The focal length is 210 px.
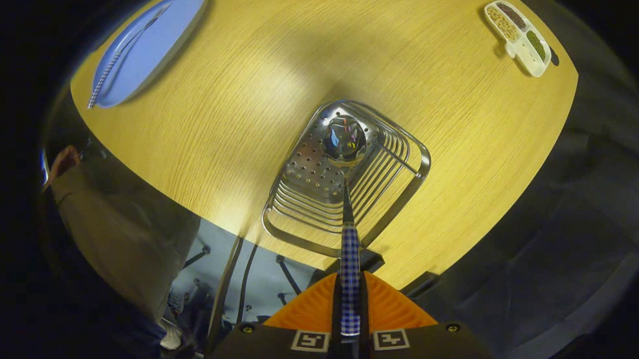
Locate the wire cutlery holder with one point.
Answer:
[399, 178]

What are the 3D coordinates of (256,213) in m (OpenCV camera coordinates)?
(-0.075, 0.044, 0.240)

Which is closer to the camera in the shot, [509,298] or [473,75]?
[473,75]

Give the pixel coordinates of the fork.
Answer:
[116, 57]

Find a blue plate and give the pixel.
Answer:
(169, 30)

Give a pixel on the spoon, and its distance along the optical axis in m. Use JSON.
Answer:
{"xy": [348, 236], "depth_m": 0.150}

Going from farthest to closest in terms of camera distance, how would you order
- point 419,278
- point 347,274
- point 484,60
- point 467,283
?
point 467,283, point 419,278, point 484,60, point 347,274

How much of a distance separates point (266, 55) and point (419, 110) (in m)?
0.173

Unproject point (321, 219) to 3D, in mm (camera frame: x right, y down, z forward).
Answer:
(1, 54, 247)

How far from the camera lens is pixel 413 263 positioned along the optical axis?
0.948 ft

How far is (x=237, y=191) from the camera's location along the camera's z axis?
0.229m

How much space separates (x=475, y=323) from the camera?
34.3 centimetres

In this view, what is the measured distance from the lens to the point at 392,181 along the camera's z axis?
23.1cm

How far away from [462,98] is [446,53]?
6.7 cm

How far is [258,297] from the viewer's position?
1.161m

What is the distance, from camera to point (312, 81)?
18.7 cm

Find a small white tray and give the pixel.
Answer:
(519, 36)

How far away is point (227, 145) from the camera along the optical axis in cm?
20.8

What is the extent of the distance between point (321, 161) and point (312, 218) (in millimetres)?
81

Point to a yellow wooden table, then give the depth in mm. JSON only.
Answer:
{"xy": [295, 49], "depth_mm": 172}

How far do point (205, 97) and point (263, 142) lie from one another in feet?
0.293

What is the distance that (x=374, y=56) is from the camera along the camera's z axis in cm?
17.6

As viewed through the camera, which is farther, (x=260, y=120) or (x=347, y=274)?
(x=260, y=120)
